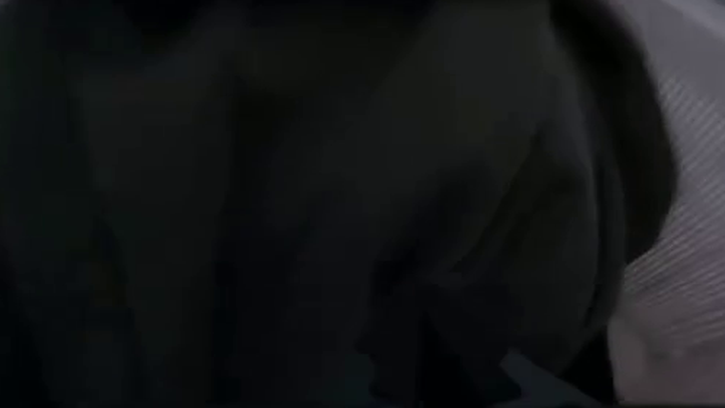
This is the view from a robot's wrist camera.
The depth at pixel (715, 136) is 19.8 cm.
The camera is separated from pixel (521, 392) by 5.8 cm.
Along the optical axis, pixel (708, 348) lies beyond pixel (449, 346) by 19.3 cm.
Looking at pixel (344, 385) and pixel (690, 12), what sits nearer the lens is pixel (344, 385).
